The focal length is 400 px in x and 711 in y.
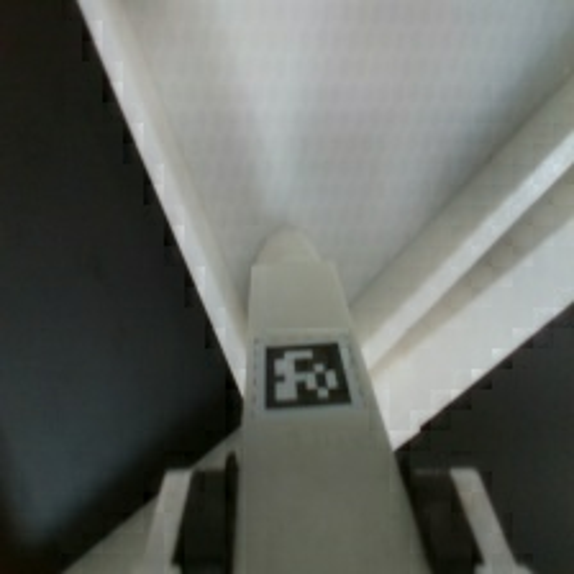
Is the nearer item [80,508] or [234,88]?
[234,88]

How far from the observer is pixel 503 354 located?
167 mm

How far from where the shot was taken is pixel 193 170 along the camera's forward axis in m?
0.17

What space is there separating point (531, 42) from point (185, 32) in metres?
0.14

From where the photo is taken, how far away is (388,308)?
0.17 metres

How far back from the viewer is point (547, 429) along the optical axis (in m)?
0.21

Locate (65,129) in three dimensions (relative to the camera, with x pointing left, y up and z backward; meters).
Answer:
(0.090, 0.034, -0.163)

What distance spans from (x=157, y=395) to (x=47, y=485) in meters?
0.06

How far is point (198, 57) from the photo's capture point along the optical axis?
16.1 centimetres

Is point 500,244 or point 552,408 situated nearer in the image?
point 500,244

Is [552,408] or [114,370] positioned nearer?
[114,370]

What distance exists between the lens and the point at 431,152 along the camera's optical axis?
0.18 m

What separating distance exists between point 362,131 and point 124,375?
123 mm

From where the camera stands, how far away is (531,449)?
0.21 meters

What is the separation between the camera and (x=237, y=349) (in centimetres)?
15.8

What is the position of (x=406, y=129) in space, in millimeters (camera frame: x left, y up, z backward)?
(-49, 37, -174)

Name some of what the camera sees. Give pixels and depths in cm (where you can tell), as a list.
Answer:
- slab [360,129]: 17.2 cm
- post [308,385]

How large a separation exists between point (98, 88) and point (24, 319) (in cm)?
6.6
